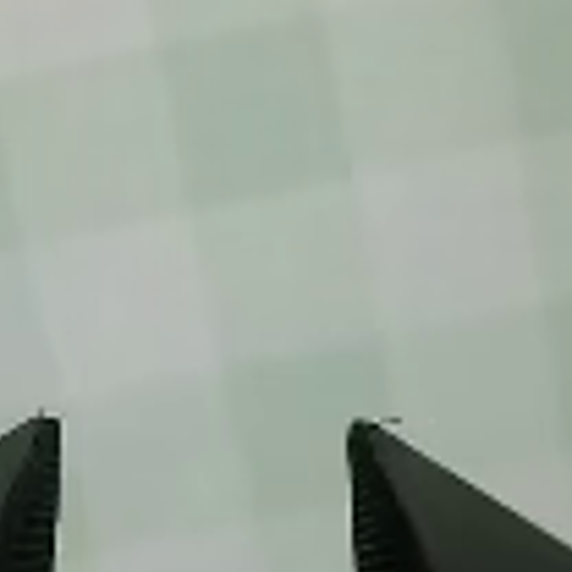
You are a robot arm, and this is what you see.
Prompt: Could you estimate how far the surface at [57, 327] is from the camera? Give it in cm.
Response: about 31.4 cm

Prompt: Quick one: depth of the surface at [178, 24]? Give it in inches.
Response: about 11.9 in

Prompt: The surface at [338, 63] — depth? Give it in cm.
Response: about 30.8 cm

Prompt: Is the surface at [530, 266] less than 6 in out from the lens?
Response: no

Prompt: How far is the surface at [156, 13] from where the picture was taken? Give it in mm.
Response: about 302 mm

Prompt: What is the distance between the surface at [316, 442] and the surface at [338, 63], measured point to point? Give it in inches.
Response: about 3.6 in

